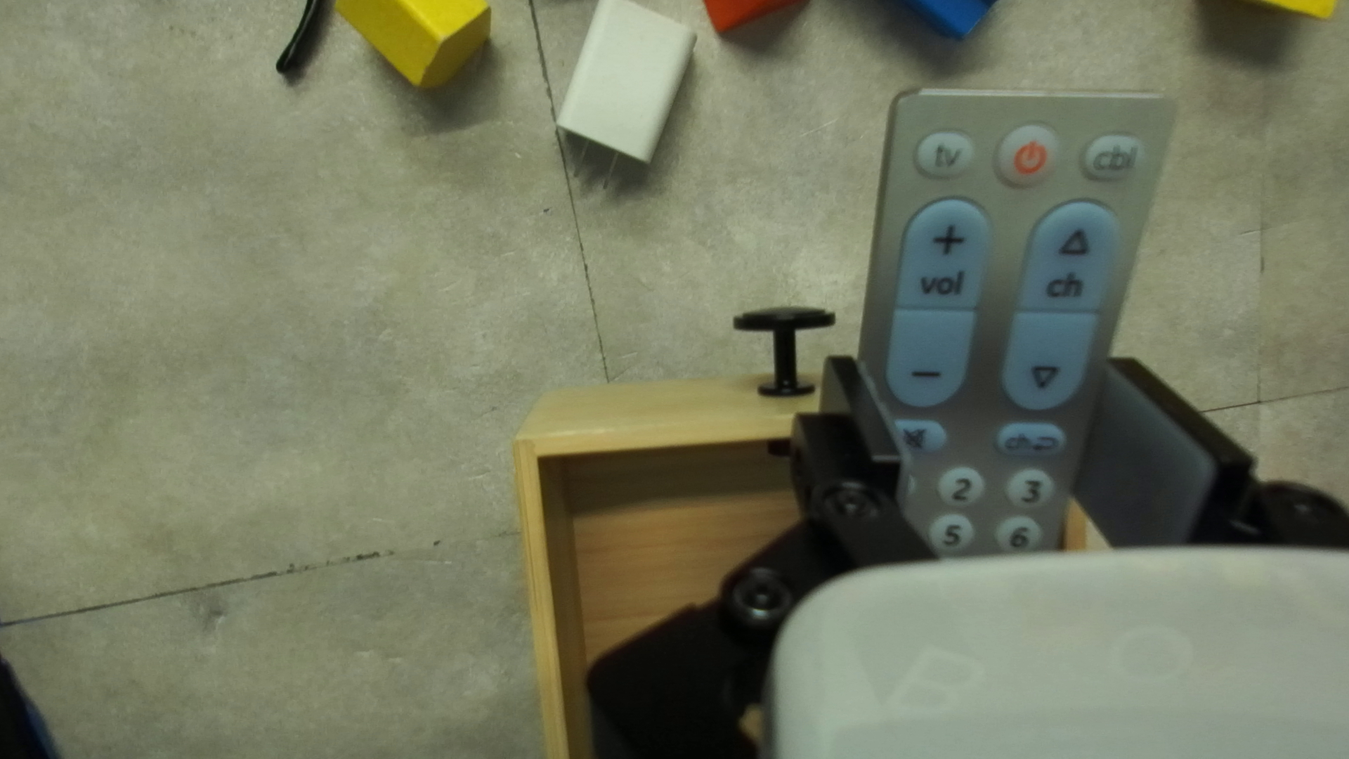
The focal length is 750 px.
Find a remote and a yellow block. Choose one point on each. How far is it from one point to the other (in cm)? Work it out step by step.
Remote: pixel (1019, 175), depth ~ 13.3 cm
Yellow block: pixel (428, 32), depth ~ 26.8 cm
Difference across the image ~ 17.3 cm
Depth difference = 26.8 - 13.3 = 13.5 cm
Total distance = sqrt(difference across the image**2 + depth difference**2) = sqrt(17.3**2 + 13.5**2) = 21.9 cm
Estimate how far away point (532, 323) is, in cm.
33.3
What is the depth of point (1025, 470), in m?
0.16
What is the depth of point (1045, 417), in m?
0.15
